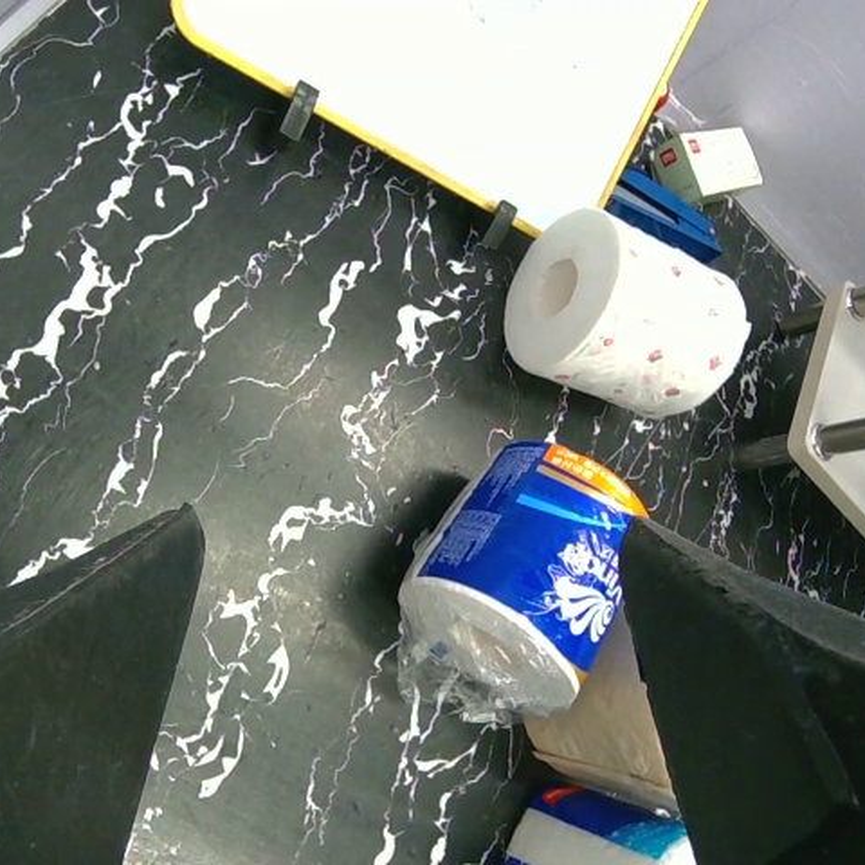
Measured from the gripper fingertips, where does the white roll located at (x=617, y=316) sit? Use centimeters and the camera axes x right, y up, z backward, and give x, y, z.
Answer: (11.8, 8.8, -25.5)
